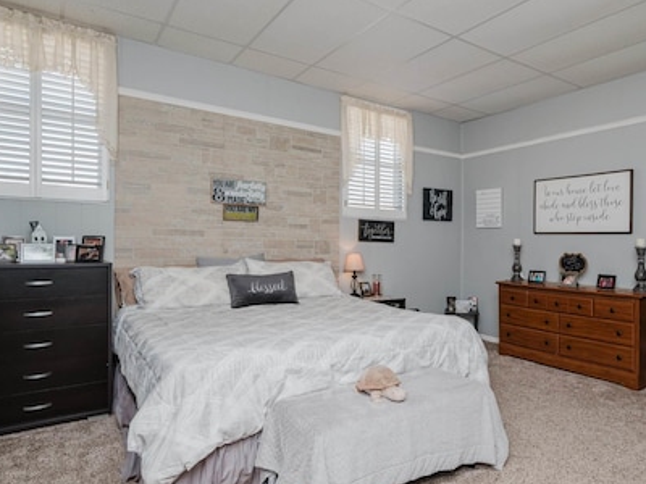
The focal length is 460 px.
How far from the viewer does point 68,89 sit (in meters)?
3.99

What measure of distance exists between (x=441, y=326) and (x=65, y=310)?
2524 mm

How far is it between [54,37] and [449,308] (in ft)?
15.4

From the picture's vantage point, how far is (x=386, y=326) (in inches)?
114

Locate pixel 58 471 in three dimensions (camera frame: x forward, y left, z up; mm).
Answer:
(2714, 1383, -1236)

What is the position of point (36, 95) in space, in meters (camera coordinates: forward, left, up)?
(3.90, 2.13, 1.11)

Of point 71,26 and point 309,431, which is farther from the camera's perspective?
point 71,26

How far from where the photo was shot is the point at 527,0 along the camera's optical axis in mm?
2969

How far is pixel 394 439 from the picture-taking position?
7.09 ft

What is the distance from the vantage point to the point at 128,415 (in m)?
3.23

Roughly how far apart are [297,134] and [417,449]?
11.6ft

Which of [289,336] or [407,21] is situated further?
[407,21]

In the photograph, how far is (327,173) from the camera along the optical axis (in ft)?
16.7

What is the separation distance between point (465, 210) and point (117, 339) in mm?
4283

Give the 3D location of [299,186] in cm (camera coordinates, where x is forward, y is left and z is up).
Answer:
(493, 21, 58)

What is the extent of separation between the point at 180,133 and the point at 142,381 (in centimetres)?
248

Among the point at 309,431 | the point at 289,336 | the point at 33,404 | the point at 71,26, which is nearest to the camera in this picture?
the point at 309,431

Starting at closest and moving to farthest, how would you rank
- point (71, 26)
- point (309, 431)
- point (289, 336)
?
point (309, 431) → point (289, 336) → point (71, 26)

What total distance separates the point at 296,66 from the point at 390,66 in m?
0.89

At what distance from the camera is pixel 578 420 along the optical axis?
302 cm

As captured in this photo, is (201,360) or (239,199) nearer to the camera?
(201,360)

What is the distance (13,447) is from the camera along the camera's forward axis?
3057 mm

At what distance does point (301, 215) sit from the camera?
4.94 metres
